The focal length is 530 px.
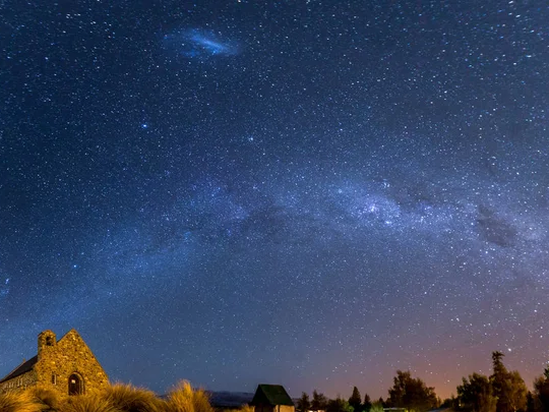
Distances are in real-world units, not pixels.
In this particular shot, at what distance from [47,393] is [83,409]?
15.9 feet

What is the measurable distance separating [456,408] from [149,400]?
63027 mm

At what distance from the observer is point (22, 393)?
13157 millimetres

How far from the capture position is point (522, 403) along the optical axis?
62.9 m

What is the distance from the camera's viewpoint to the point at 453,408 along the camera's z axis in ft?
221

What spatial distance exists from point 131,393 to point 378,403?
67011mm

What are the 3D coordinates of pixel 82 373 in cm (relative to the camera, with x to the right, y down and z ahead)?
(-1220, 1064, 3392)

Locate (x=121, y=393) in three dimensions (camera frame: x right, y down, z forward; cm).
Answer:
(-377, 459, 1311)

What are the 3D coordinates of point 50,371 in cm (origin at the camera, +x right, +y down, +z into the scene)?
(-1377, 1014, 3273)

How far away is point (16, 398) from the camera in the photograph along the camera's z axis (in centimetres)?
1159

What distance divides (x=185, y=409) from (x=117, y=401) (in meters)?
2.19

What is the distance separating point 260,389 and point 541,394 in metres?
36.5

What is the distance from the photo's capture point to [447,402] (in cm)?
7952

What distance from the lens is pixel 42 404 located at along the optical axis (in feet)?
40.8

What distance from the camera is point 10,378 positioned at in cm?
3782

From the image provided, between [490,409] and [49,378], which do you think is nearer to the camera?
[49,378]

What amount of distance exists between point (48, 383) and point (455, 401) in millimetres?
56497

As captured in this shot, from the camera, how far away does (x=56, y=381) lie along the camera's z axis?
1294 inches

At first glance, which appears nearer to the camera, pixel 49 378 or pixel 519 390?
pixel 49 378

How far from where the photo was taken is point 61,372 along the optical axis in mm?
33141

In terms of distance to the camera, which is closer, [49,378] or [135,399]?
[135,399]

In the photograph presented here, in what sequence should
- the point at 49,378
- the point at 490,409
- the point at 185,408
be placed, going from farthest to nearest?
the point at 490,409 > the point at 49,378 > the point at 185,408

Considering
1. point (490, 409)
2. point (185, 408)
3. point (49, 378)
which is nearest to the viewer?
point (185, 408)
